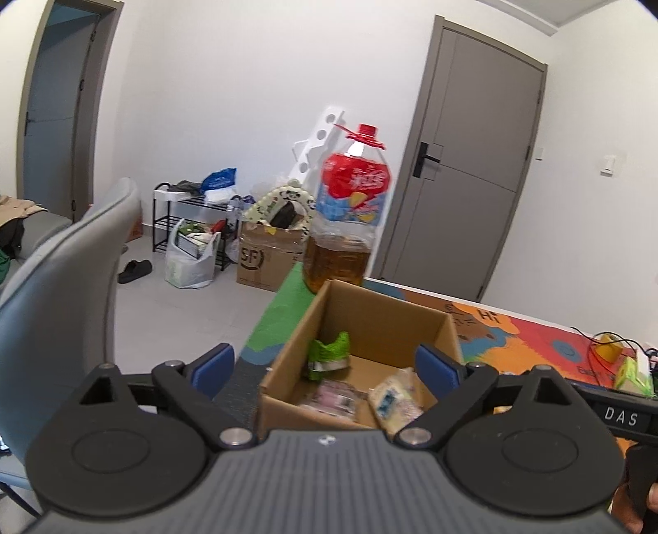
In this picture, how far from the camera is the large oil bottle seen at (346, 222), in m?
0.475 metres

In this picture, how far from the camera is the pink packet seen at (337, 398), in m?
0.279 metres

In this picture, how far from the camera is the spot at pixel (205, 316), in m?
1.530 metres

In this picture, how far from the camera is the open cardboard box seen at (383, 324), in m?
0.363 metres

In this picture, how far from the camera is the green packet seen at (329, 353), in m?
0.321 metres

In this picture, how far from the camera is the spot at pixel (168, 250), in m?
1.702 metres

